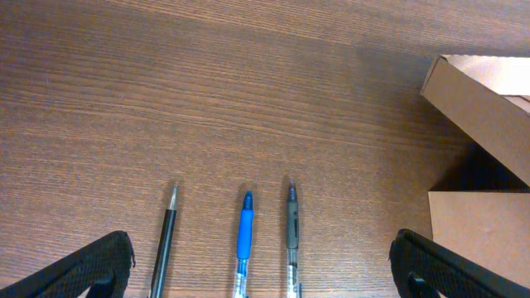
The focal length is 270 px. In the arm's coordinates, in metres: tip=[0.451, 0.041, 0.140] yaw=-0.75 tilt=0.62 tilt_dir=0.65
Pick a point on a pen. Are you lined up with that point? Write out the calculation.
Pen: at (247, 212)
Going straight down, the gripper lands at: (246, 213)
Gap right in the image ≈ 0.000 m
Gap up in the image ≈ 0.001 m
Image right, in the arm's axes = (cos(yaw), sin(yaw)) = (cos(-0.75), sin(-0.75)) = (0.732, -0.682)
Image up, in the arm's axes = (-sin(yaw), cos(yaw)) = (0.682, 0.732)
Move = gap right * image right + gap up * image up = 0.000 * (0.732, -0.682) + 0.001 * (0.682, 0.732) = (0.001, 0.001) m
New position = tip + move = (0.451, 0.041) + (0.001, 0.001) = (0.452, 0.042) m
Length of the move = sqrt(0.001^2 + 0.001^2) = 0.001 m
Lined up (within 0.02 m)? 0.001 < 0.02, so yes
